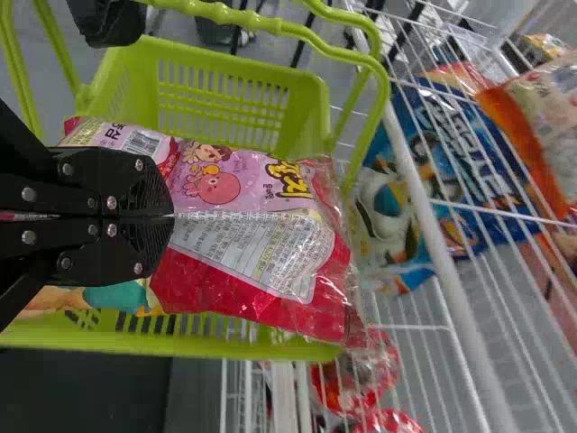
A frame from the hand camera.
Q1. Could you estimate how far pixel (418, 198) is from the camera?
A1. Somewhere near 25.9 centimeters.

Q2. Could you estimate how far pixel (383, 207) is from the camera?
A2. Somewhere near 49.3 centimeters.

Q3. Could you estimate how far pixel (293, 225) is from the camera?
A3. Somewhere near 19.3 centimeters.

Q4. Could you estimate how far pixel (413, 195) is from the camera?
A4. Somewhere near 26.3 centimeters.

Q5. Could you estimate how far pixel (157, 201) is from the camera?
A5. Somewhere near 16.3 centimeters.

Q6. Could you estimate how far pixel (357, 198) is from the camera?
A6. Somewhere near 53.5 centimeters.

